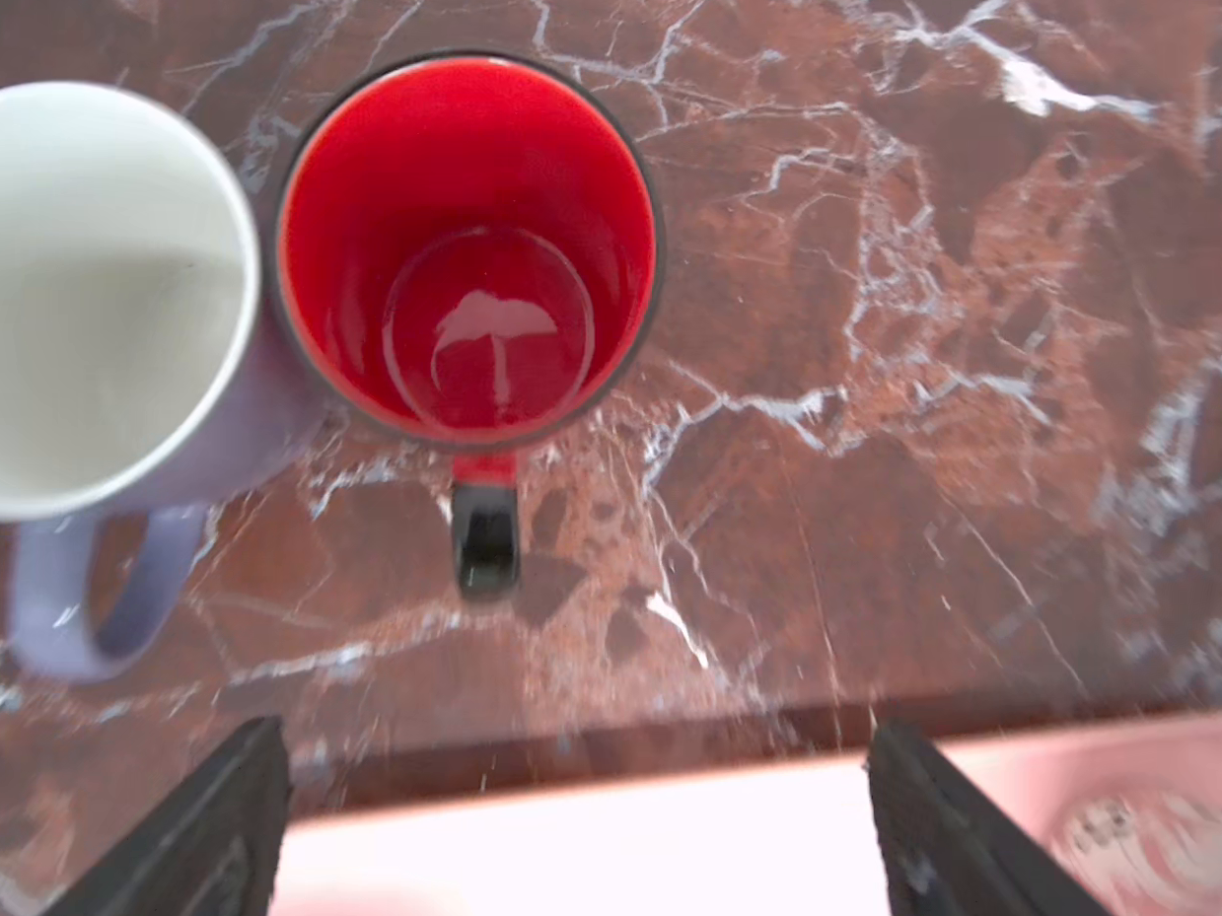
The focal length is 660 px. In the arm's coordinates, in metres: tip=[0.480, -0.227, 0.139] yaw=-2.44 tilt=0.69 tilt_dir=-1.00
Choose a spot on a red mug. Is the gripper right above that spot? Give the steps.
Red mug: at (467, 223)
Going straight down, the gripper lands at: (545, 635)
Gap right in the picture ≈ -0.028 m
Gap up in the picture ≈ 0.127 m
Picture right, in the arm's axes = (cos(yaw), sin(yaw)) = (cos(-2.44), sin(-2.44)) = (-0.764, -0.645)
Picture up, in the arm's axes = (-sin(yaw), cos(yaw)) = (0.645, -0.764)
Move = gap right × picture right + gap up × picture up = -0.028 × (-0.764, -0.645) + 0.127 × (0.645, -0.764) = (0.103, -0.079) m
Goal = tip + move = (0.480, -0.227) + (0.103, -0.079) = (0.583, -0.306) m
Distance to move = √(0.103² + (-0.079)²) = 0.130 m
Lined up (within 0.02 m)? 0.130 ≥ 0.02, so no
